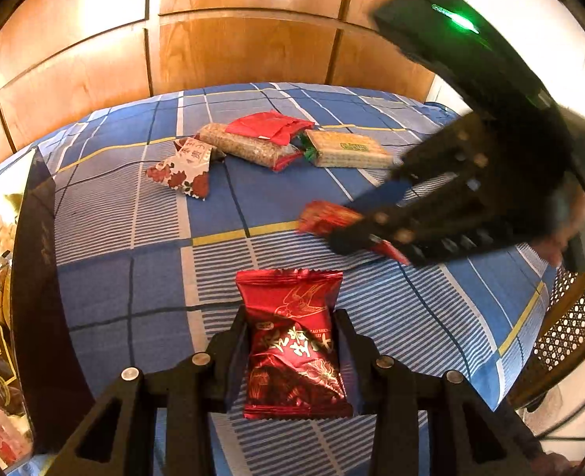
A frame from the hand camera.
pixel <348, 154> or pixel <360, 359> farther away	pixel <348, 154>
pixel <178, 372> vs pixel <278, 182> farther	pixel <278, 182>
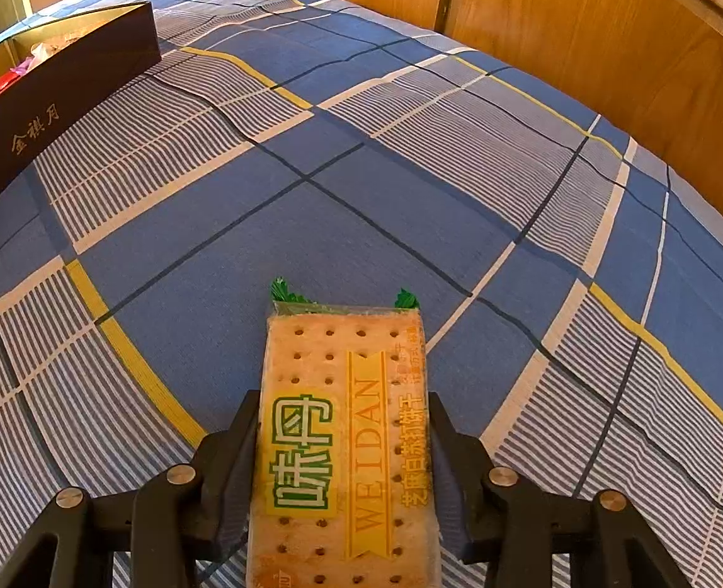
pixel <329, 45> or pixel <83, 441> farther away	pixel <329, 45>
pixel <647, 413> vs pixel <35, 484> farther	pixel <647, 413>
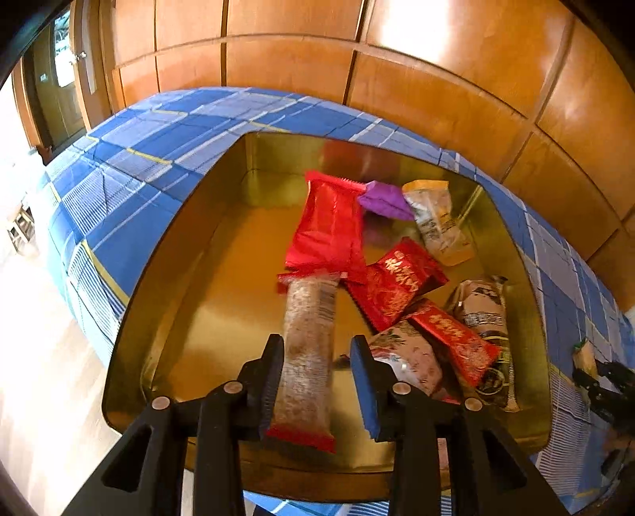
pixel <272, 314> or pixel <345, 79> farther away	pixel <345, 79>
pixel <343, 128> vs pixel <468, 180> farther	pixel <343, 128>
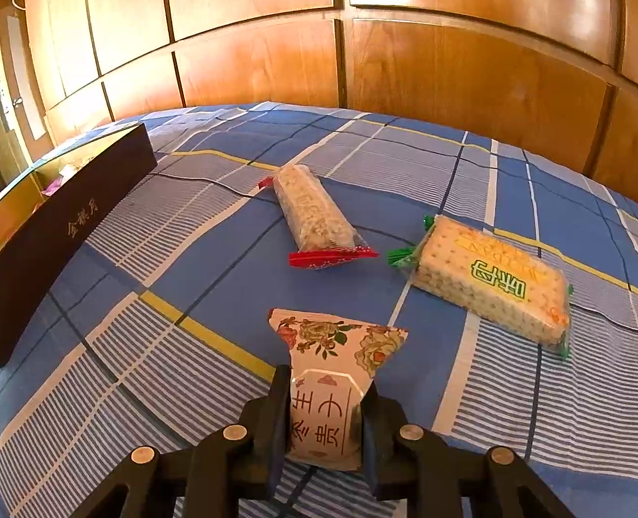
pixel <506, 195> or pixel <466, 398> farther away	pixel <506, 195>
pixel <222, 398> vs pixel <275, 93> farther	pixel <275, 93>
